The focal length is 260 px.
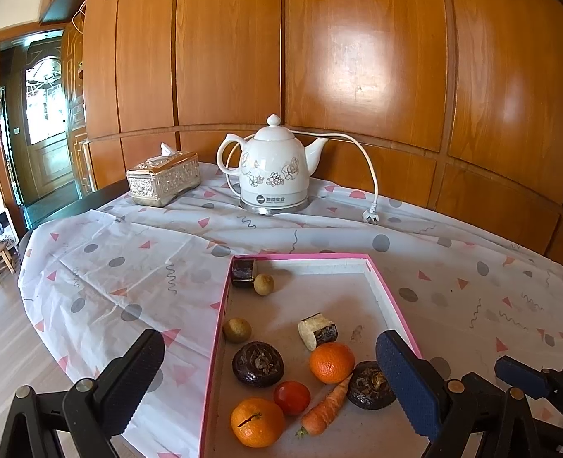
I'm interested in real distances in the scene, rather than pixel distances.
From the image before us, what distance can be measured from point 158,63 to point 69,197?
275.5cm

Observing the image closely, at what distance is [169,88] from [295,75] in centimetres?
42.8

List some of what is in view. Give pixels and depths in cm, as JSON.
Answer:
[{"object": "silver tissue box", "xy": [163, 178], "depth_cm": 54.1}, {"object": "small tomato", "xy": [292, 398], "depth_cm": 16.3}, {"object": "white kettle", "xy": [273, 166], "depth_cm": 47.0}, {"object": "carrot", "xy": [325, 411], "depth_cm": 15.3}, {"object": "pink-rimmed tray", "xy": [389, 295], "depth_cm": 26.2}]

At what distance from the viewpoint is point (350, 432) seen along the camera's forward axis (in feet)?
0.493

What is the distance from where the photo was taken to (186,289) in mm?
306

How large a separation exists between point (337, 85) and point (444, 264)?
1.404 feet

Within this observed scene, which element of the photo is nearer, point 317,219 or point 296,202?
point 317,219

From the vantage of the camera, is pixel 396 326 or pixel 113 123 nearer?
pixel 396 326

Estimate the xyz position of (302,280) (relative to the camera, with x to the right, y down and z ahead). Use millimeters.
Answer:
(28, 66, 324)

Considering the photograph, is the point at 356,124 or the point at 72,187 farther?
the point at 72,187

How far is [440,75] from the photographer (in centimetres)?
38.3

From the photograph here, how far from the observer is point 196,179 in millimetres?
648

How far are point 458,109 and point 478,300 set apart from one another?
15.02 inches

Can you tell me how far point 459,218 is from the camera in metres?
0.488

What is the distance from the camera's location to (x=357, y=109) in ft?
1.649

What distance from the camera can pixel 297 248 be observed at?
1.310ft

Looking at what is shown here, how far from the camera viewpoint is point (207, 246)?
395 mm

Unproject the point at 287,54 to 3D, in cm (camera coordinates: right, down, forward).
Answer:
(1.9, -42.2, 50.8)
